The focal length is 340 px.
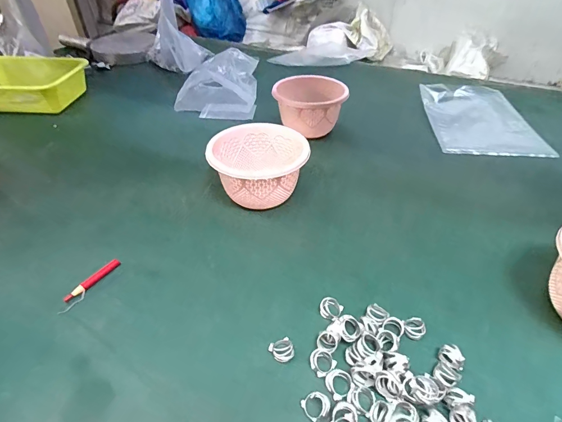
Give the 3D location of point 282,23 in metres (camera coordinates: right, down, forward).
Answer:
(0.008, -0.919, 1.670)

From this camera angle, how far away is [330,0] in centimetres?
161.5

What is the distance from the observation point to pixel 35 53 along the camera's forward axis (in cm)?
89.2

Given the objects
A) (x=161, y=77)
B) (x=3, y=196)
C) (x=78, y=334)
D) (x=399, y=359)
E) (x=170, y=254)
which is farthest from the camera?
(x=161, y=77)

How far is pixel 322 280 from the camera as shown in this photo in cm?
41.9

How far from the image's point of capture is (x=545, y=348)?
0.34 m

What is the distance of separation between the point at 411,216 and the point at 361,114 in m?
0.34

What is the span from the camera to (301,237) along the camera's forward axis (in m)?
0.48

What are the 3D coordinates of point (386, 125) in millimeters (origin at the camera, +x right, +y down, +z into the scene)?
(232, -189, 740)

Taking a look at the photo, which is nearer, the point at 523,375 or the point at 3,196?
the point at 523,375

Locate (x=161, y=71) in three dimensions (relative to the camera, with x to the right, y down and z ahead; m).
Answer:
(-0.331, -0.386, 0.942)

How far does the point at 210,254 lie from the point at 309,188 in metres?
0.20

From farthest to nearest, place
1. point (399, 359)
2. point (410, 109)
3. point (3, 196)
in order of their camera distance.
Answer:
point (410, 109) → point (3, 196) → point (399, 359)

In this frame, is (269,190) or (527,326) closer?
(527,326)

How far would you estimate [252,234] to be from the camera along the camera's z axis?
1.615 ft

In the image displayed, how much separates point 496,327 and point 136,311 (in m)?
0.41

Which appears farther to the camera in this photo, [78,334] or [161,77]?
[161,77]

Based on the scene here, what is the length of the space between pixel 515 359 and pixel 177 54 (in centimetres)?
90.6

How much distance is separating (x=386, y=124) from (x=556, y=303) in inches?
19.00

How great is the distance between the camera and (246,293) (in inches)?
16.23

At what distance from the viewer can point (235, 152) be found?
55.4cm

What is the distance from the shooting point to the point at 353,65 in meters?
0.98

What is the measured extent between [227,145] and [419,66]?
1463 millimetres
